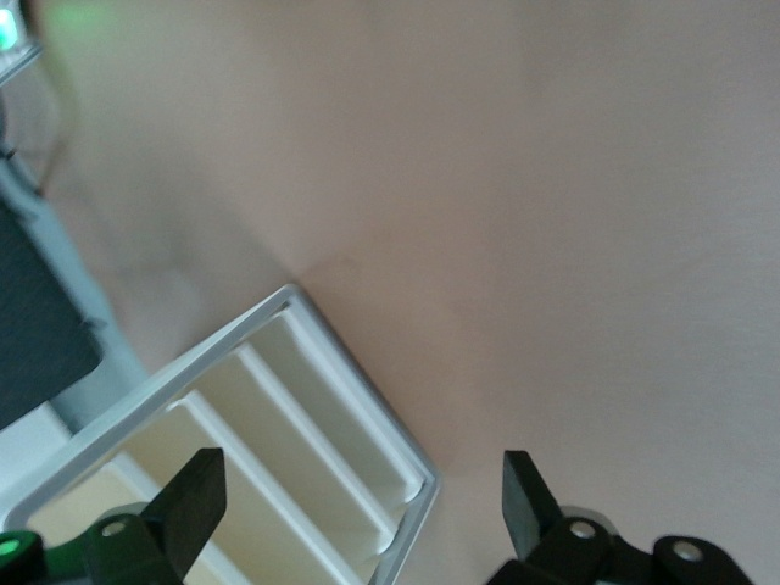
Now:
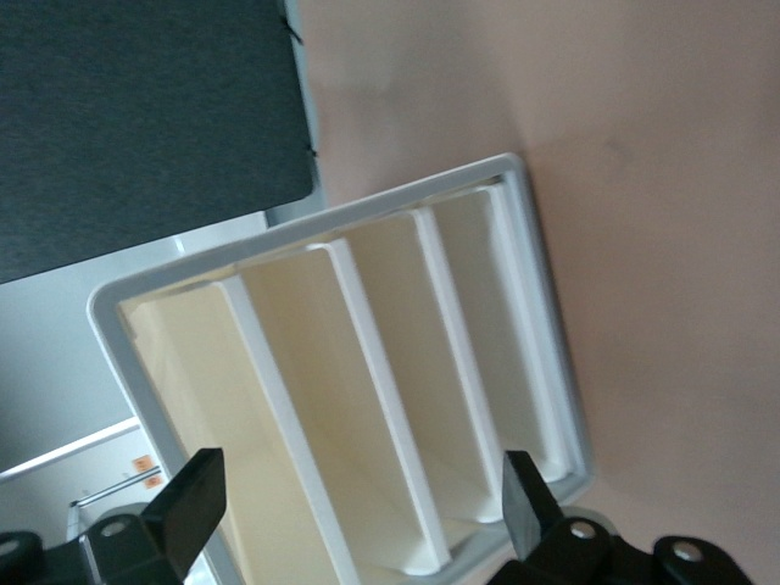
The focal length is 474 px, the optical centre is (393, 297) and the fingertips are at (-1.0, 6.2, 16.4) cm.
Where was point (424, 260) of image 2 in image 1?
[258, 380]
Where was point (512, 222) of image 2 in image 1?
[308, 330]
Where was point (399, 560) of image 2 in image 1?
out of view
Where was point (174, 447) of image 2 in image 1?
out of view
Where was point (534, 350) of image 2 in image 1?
[362, 410]
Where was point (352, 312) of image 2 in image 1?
[222, 441]
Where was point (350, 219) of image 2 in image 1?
[196, 373]
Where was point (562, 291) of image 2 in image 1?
[362, 362]
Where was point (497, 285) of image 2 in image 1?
[317, 377]
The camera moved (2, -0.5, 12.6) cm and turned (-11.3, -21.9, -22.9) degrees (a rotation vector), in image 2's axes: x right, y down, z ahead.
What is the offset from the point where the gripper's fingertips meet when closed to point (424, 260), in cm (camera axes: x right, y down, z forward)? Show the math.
Match in image 1: (258, 380)
Lens distortion: small, but there's too little parallax to triangulate reliably
Depth by eye ≈ 34.0 cm
Right of the camera = (x − centre x) × depth ÷ focal length = (424 − 393) × 34.0 ÷ 474 = 2.2 cm
Down from the camera = (y − centre y) × depth ÷ focal length = (260 − 297) × 34.0 ÷ 474 = -2.7 cm
Offset = (right, down, depth) − fingertips = (2.2, -2.7, 34.0) − (-1.0, 6.2, 16.4) = (3.2, -8.9, 17.6) cm
Between the fingers? no
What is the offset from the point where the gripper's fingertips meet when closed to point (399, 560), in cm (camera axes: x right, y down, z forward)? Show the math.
Match in image 1: out of view, so can't triangulate
Depth by eye ≈ 35.9 cm
Right of the camera ≈ 0.4 cm
Down from the camera ≈ 20.1 cm
Offset = (right, down, depth) − fingertips = (0.4, 20.1, 35.9) − (-1.0, 6.2, 16.4) = (1.4, 13.9, 19.5) cm
Between the fingers? no
